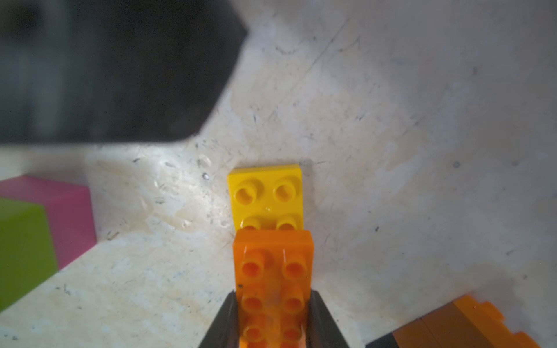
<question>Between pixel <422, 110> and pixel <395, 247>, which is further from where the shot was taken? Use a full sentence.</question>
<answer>For pixel <395, 247> versus pixel <422, 110>, the deeper object is pixel <395, 247>.</answer>
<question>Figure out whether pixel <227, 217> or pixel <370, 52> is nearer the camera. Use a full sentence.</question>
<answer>From the camera's viewpoint, the closer of pixel <370, 52> and pixel <227, 217> is pixel <370, 52>.</answer>
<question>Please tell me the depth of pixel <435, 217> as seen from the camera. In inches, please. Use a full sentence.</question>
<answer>The depth at pixel <435, 217> is 3.8 inches.</answer>
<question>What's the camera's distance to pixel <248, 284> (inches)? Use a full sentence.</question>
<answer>The distance between the lens and pixel <248, 284> is 3.0 inches.</answer>
